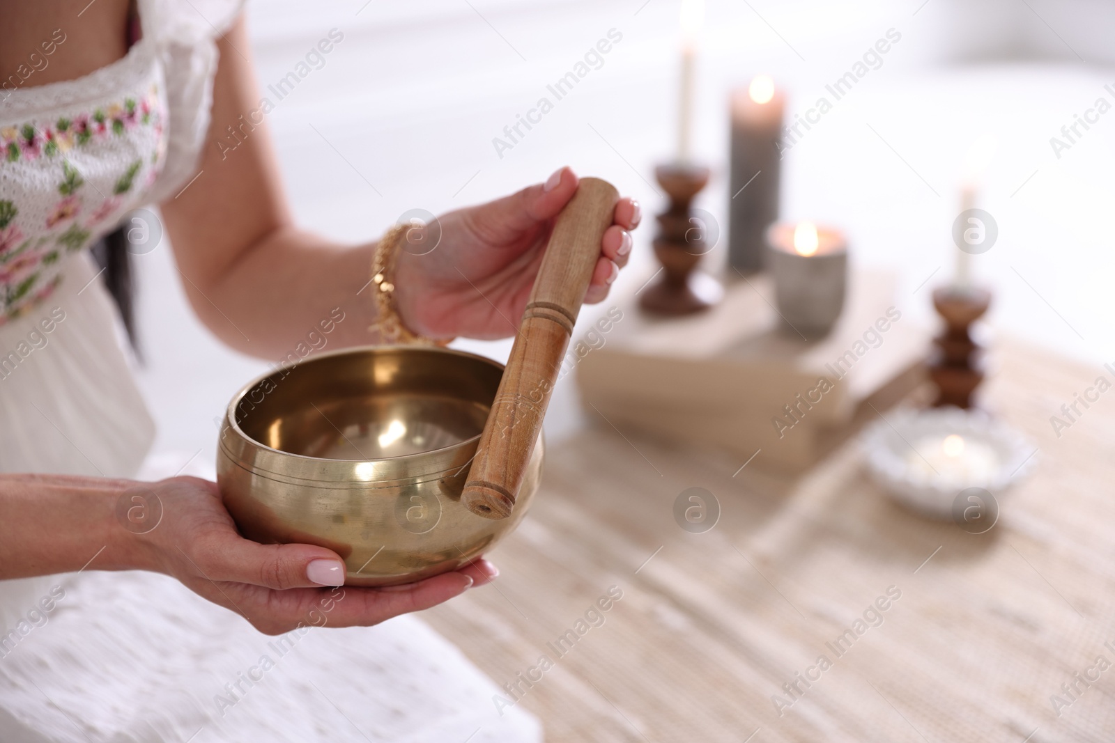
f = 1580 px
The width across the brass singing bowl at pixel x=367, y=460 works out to 14.6 cm.
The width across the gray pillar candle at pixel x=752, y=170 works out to 3.7 cm.
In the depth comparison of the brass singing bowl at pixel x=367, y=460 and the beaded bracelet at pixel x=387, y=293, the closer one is the brass singing bowl.
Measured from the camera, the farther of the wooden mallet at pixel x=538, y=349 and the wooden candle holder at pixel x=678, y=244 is the wooden candle holder.
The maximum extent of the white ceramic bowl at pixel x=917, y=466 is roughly 11.3 cm.
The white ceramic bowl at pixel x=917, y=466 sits 106.6 cm from the camera.
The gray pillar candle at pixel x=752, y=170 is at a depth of 123.9 cm.
